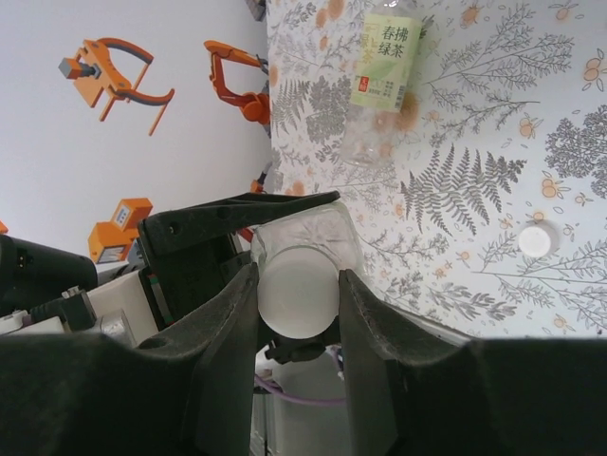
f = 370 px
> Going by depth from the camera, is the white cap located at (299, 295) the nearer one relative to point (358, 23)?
yes
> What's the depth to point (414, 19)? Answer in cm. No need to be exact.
40
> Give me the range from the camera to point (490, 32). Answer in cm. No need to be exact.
36
